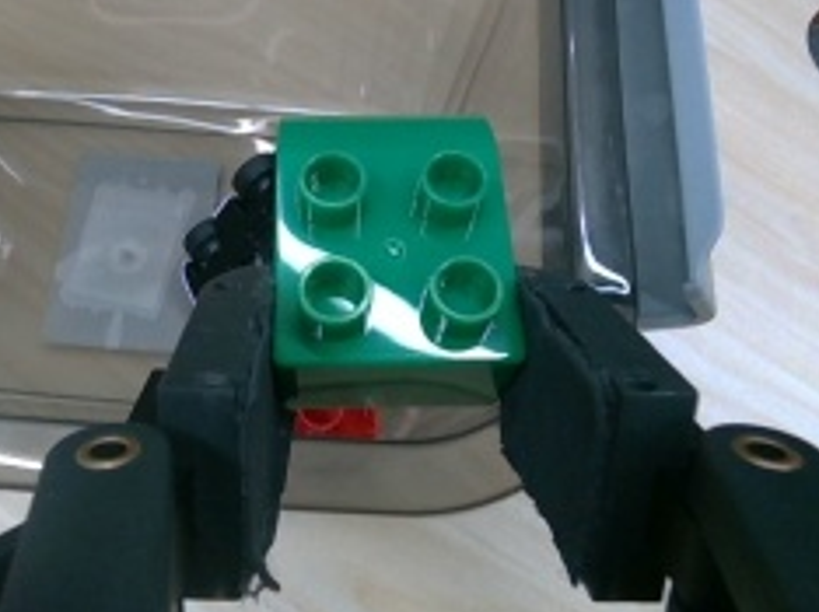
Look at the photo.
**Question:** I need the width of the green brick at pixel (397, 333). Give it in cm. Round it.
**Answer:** 3

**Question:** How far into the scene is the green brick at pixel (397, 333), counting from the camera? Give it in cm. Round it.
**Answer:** 9

